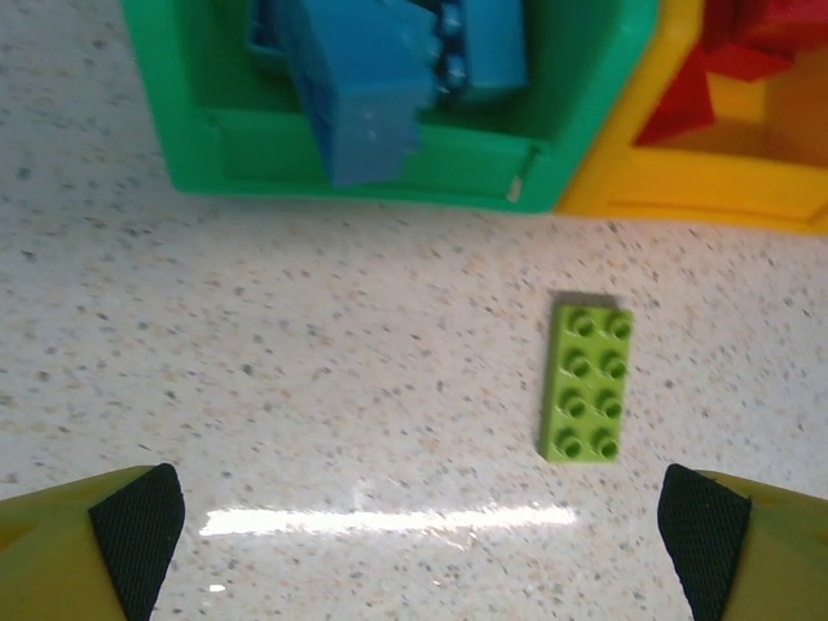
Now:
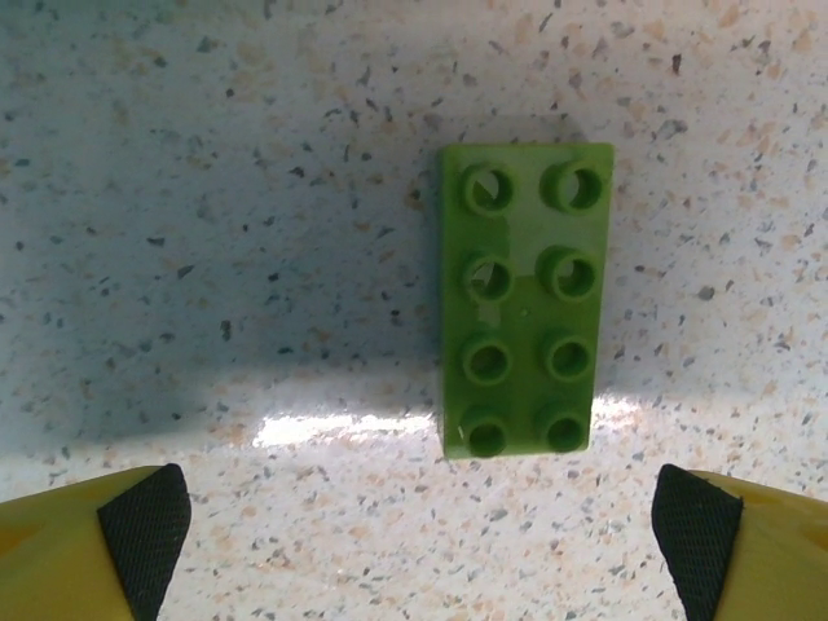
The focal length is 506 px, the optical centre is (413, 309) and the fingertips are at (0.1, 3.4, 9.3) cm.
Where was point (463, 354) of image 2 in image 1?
[565, 404]
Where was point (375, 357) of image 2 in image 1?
[510, 406]
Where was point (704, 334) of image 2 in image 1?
[668, 405]
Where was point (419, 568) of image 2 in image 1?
[517, 538]
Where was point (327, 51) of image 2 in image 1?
[509, 257]
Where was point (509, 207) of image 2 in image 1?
[591, 333]
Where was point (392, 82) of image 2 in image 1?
[535, 273]
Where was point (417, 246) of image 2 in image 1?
[537, 350]
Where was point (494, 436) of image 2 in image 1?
[577, 448]
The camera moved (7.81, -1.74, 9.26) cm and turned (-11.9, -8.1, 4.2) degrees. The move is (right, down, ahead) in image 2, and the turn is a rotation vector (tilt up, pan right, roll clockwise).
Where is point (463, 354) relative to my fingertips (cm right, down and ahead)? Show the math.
Same point in image 1: (565, 404)
Lens distortion: small
Without the rotation = (565, 404) rotated by (11.9, 8.1, -4.2) degrees = (647, 286)
Shift in x = 647 - 463 = 184 px
Pixels from centre = 647 - 413 = 234 px
Depth = (focal length * move right - pixels from centre * move ahead) / shift = (506 * 7.81 - 234 * 9.26) / 184 = (3951.86 - 2166.84) / 184 = 1785.02 / 184 = 9.7 cm
Right of the camera = (x - centre x) * depth / focal length = (463 - 413) * 9.7 / 506 = 1.0 cm
Down from the camera = (y - centre y) * depth / focal length = (354 - 309) * 9.7 / 506 = 0.9 cm
Offset = (right, down, depth) - fingertips = (1.0, 0.9, 9.7) - (0.1, 3.4, 9.3) = (0.9, -2.5, 0.4) cm
Between the fingers? no
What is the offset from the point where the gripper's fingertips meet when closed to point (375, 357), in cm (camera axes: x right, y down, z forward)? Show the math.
Same point in image 1: (510, 406)
Lens distortion: small
Without the rotation = (510, 406) rotated by (11.9, 8.1, -4.2) degrees = (588, 291)
Shift in x = 588 - 375 = 213 px
Pixels from centre = 588 - 413 = 175 px
Depth = (focal length * move right - pixels from centre * move ahead) / shift = (506 * 7.81 - 175 * 9.26) / 213 = (3951.86 - 1620.5) / 213 = 2331.36 / 213 = 10.9 cm
Right of the camera = (x - centre x) * depth / focal length = (375 - 413) * 10.9 / 506 = -0.8 cm
Down from the camera = (y - centre y) * depth / focal length = (357 - 309) * 10.9 / 506 = 1.0 cm
Offset = (right, down, depth) - fingertips = (-0.8, 1.0, 10.9) - (0.1, 3.4, 9.3) = (-0.9, -2.4, 1.6) cm
Between the fingers? no
